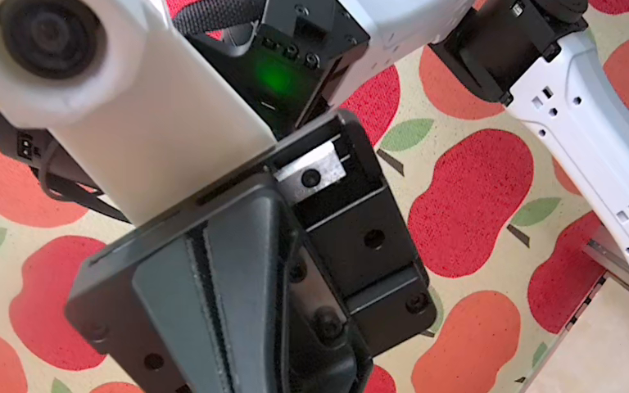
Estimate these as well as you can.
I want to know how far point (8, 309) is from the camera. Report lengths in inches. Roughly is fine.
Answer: about 28 inches
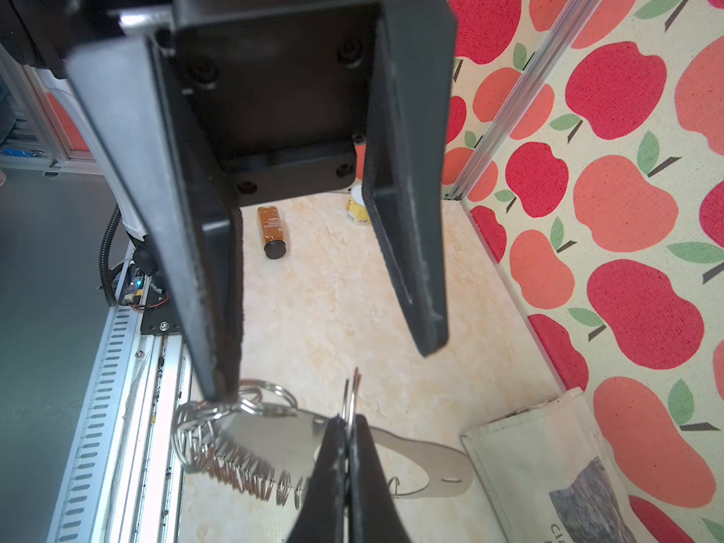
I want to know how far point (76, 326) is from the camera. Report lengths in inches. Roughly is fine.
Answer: about 18 inches
